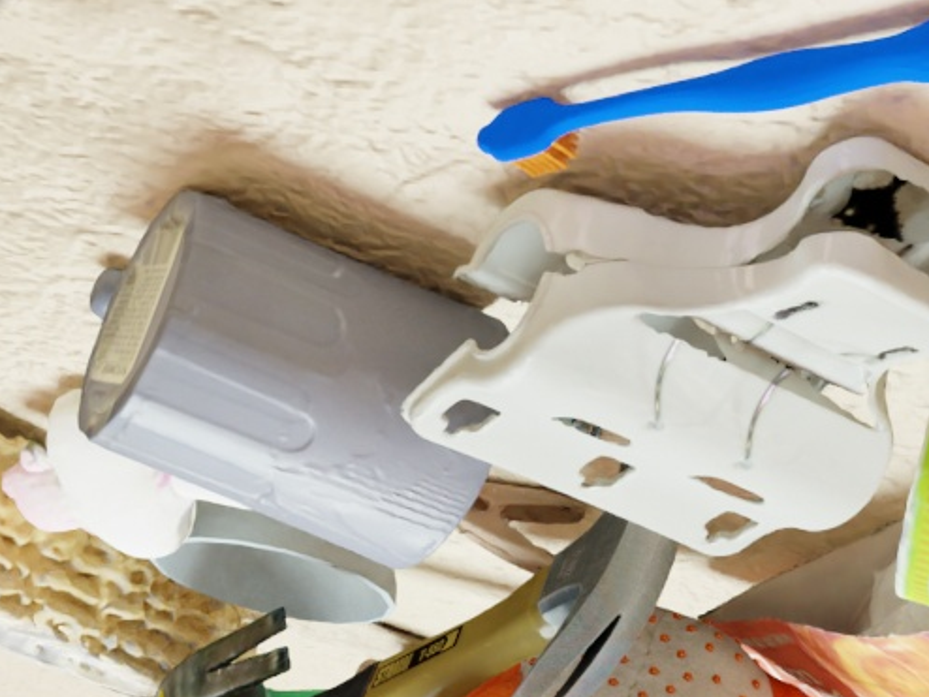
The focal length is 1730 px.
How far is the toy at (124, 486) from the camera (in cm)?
67.0
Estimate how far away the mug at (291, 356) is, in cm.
52.9
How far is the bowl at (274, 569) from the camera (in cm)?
73.7
